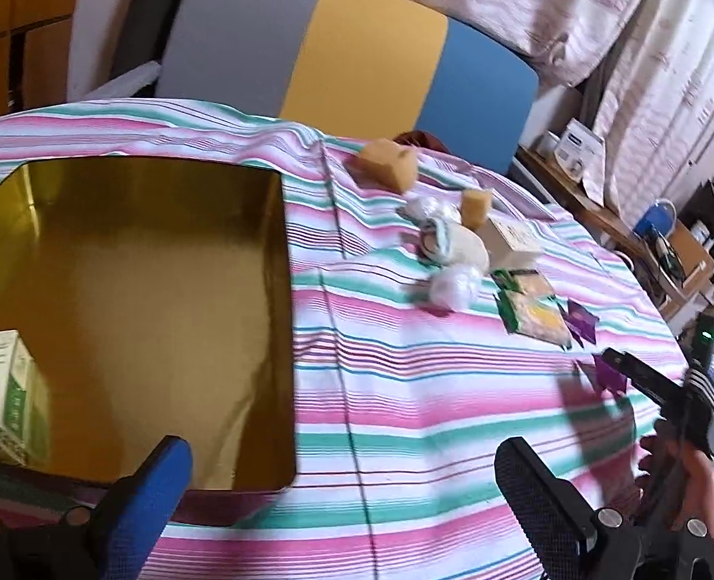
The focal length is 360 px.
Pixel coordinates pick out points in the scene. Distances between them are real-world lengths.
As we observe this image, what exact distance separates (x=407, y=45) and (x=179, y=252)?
94.4cm

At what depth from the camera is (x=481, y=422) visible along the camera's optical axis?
251mm

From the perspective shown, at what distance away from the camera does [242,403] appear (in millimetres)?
203

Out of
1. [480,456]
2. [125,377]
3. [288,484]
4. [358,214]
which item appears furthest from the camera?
[358,214]

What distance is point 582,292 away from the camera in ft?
1.755

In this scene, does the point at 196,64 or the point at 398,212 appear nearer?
the point at 398,212

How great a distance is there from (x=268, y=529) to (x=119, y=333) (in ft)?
0.516

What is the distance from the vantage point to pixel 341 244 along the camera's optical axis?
13.52 inches

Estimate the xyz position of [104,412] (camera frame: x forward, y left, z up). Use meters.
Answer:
(0.165, 0.147, -0.067)

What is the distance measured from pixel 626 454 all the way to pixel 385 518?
1.021ft

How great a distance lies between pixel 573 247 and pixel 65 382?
0.853 meters

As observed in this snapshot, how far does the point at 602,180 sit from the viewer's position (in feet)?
4.025

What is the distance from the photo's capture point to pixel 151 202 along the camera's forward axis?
0.304 metres

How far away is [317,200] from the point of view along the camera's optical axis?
15.46 inches

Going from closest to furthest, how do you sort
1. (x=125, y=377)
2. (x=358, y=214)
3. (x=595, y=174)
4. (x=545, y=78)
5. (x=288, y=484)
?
(x=288, y=484) → (x=125, y=377) → (x=358, y=214) → (x=545, y=78) → (x=595, y=174)

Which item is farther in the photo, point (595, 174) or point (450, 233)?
point (595, 174)

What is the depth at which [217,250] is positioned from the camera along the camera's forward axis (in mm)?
289

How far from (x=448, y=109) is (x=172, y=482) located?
1.131 m

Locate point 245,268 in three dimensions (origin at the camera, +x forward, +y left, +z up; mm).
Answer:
(285, 90, 19)

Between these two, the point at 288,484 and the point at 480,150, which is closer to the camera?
the point at 288,484

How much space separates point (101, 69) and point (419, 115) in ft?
3.806

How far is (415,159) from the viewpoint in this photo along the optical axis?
1.530 feet

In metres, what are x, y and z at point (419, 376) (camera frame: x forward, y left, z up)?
(0.269, -0.048, -0.066)
